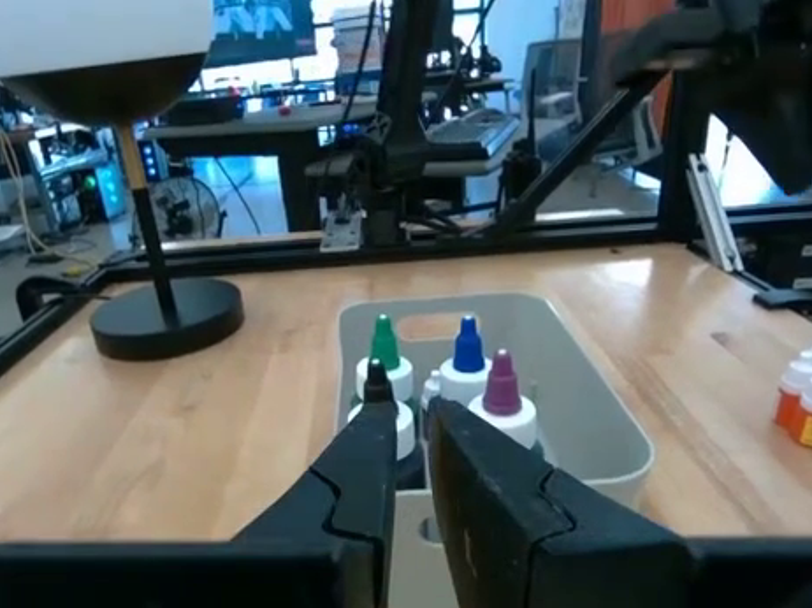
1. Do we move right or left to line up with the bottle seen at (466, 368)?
right
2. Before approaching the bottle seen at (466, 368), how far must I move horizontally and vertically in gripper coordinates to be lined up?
right by 1.7 inches; down by 2.3 inches
